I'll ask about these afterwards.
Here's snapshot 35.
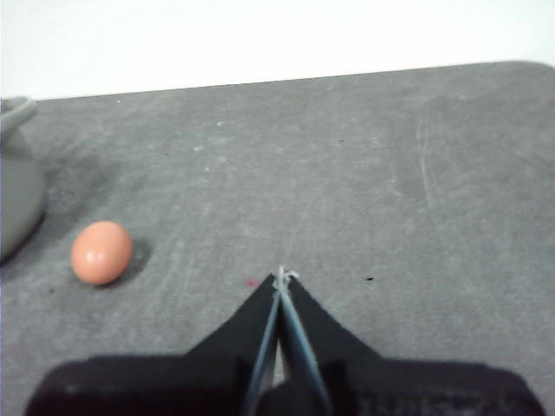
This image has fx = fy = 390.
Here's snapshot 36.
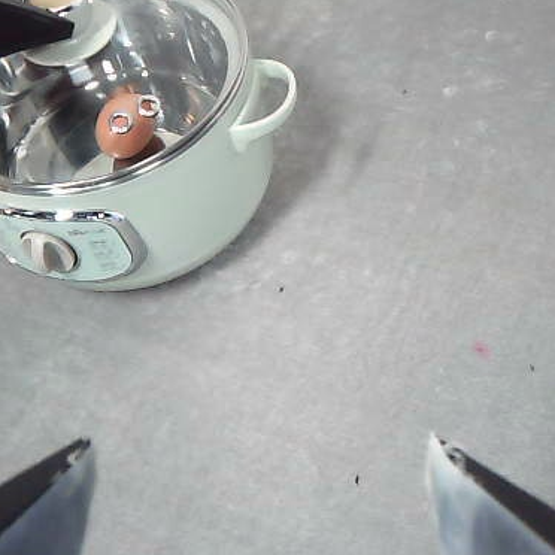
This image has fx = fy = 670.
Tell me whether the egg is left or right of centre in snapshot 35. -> Left
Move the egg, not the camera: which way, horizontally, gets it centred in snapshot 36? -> Right
